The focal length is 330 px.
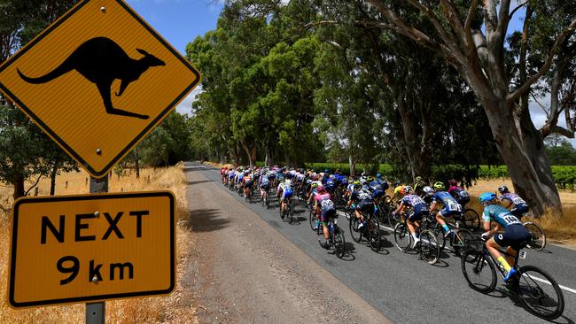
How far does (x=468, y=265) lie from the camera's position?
23.2 ft

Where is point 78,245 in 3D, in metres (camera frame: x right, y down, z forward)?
(-1.02, 0.41, 1.62)

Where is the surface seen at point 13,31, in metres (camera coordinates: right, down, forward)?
(-8.70, -4.15, 10.55)

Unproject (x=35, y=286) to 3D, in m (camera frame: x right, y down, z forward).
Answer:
(-1.18, 0.58, 1.55)

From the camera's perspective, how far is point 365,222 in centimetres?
976

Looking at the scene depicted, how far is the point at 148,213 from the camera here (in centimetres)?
171

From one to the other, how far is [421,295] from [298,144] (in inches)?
1088

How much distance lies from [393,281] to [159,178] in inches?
1218

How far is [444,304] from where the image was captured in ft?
19.1

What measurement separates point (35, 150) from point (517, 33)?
19095mm

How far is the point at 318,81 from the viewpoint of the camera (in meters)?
31.9

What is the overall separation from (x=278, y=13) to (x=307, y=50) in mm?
14496

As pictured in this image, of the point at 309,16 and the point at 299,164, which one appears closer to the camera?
the point at 309,16

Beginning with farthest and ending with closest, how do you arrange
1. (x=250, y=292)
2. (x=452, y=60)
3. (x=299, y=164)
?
(x=299, y=164)
(x=452, y=60)
(x=250, y=292)

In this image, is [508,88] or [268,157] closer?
[508,88]

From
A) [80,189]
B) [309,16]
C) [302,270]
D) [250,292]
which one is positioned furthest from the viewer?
[80,189]

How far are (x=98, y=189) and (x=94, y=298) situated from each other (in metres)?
0.53

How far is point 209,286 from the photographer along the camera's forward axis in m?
7.00

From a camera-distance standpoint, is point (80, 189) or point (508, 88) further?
point (80, 189)

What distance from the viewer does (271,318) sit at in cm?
550

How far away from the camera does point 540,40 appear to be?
35.9 ft

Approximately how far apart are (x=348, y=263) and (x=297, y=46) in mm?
26649

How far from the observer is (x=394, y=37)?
16891 mm
